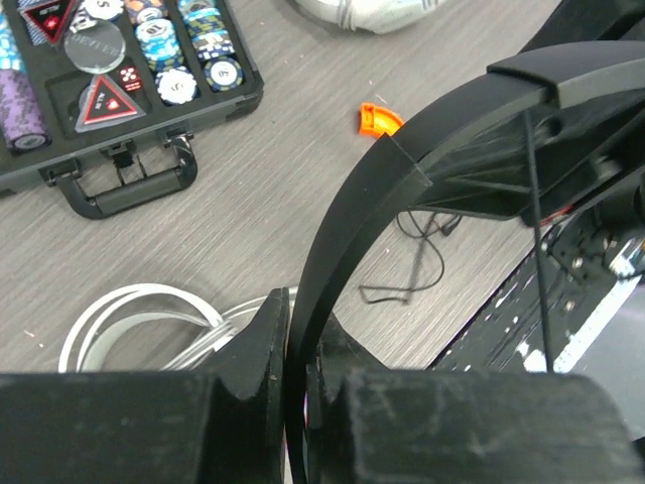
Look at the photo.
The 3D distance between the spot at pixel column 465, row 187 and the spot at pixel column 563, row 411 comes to 18.1 cm.
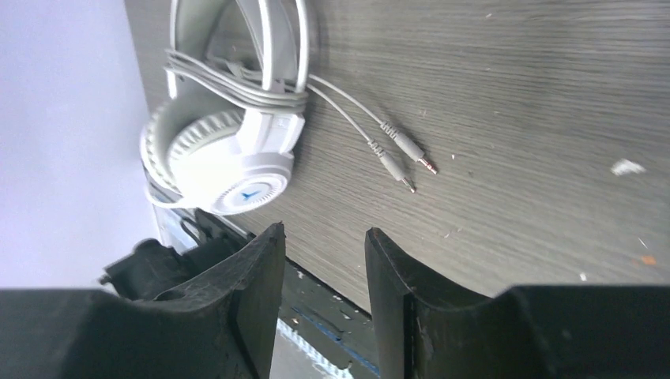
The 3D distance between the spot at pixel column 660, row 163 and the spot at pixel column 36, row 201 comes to 73.9 cm.
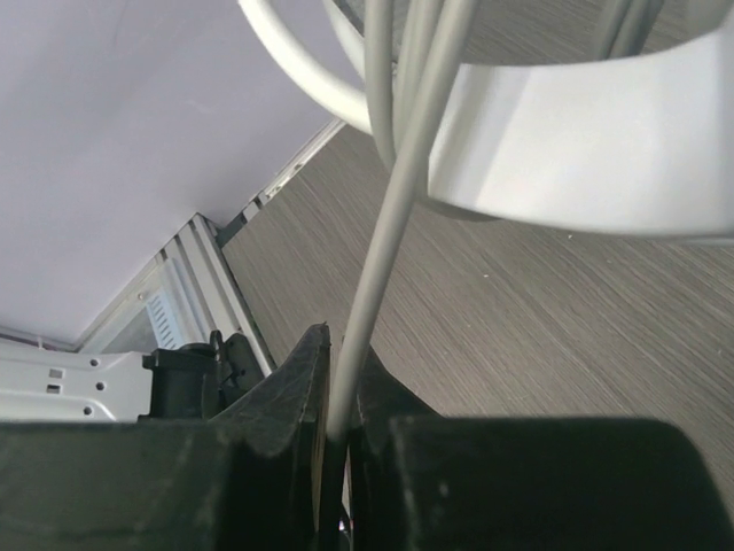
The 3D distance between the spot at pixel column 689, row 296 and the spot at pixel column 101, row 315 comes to 70.6 cm.
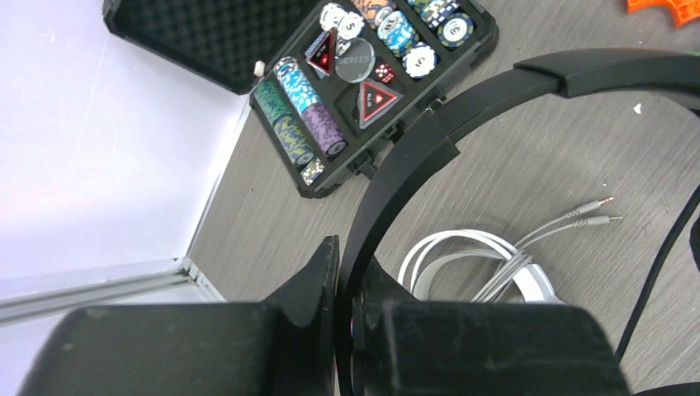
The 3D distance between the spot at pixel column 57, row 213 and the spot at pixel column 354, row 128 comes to 46.6 cm.
